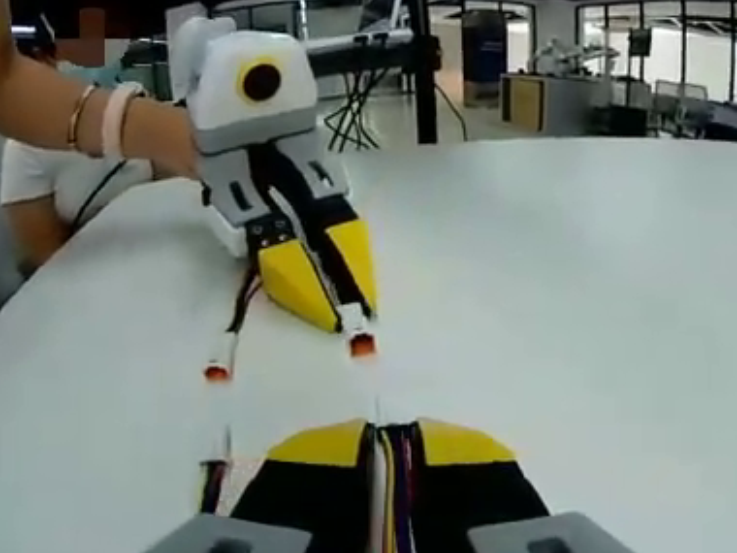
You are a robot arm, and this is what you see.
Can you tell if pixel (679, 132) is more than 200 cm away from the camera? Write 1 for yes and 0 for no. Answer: 1
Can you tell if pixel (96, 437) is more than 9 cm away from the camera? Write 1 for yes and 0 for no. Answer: 1
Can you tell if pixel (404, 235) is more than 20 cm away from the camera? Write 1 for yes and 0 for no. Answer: 1
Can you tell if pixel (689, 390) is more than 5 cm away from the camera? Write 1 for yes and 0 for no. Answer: 1
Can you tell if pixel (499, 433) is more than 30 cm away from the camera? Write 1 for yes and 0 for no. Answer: 0
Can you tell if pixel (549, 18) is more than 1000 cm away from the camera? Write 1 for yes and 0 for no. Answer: 0
